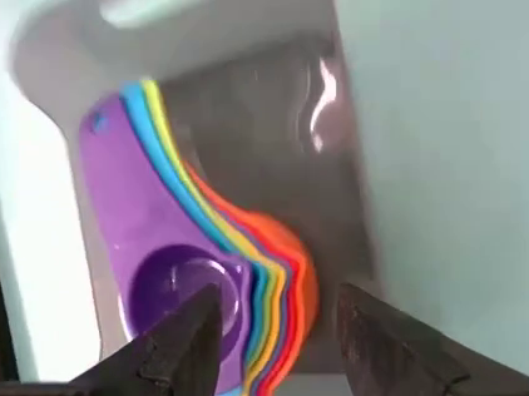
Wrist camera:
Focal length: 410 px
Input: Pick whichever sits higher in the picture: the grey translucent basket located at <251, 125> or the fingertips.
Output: the grey translucent basket located at <251, 125>
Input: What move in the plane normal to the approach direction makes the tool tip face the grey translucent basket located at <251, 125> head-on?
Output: 6 millimetres to the left, then 33 millimetres up
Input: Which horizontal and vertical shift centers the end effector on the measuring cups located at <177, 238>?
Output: 35 millimetres to the left, then 1 millimetre up
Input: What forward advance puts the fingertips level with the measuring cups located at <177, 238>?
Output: 43 millimetres
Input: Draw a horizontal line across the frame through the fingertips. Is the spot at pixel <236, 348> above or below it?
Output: below
